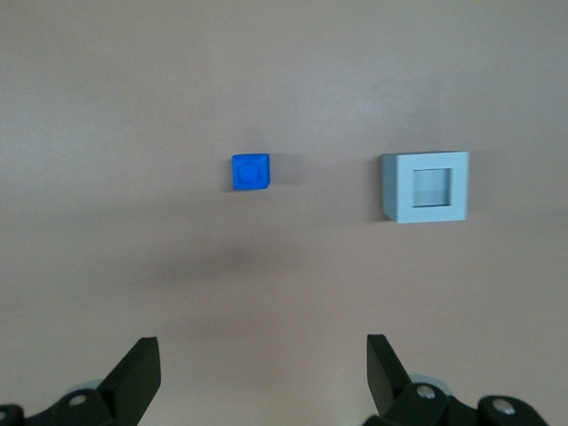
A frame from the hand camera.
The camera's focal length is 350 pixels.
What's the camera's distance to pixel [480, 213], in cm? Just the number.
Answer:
53.7
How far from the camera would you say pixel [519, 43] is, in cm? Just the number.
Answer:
48.9
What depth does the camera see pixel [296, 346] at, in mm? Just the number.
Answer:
589
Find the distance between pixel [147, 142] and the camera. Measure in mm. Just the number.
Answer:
529
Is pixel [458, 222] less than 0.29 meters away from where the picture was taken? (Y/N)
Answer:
N
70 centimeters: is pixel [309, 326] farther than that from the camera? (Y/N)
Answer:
N
